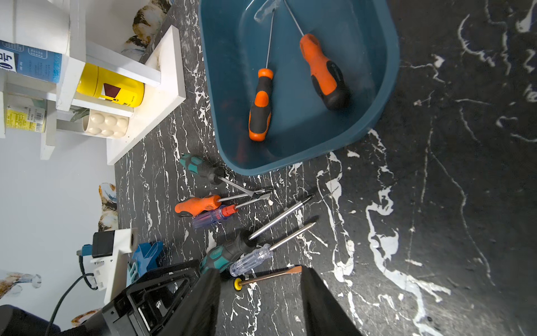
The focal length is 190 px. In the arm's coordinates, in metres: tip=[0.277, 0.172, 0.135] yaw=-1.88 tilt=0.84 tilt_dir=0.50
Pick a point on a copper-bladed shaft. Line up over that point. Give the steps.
Copper-bladed shaft: pixel (291, 271)
Spot straight below the gripper: (336, 232)
Error right in the picture: about -0.051 m
Error up in the picture: about -0.048 m
Picture right, in the arm's axes = (cos(yaw), sin(yaw)) = (cos(-1.88), sin(-1.88)) = (-0.304, -0.953)
Picture up, in the arm's axes = (-sin(yaw), cos(yaw)) = (0.953, -0.304)
Move = error right * picture right + error up * picture up = -0.051 * (-0.304, -0.953) + (-0.048) * (0.953, -0.304) = (-0.030, 0.063) m
Target = tip + move = (0.277, 0.172) + (-0.030, 0.063) = (0.247, 0.235) m
Length of the move = sqrt((-0.030)^2 + 0.063^2) = 0.070 m
Lined up before moving (within 0.02 m)? 0.070 >= 0.02, so no
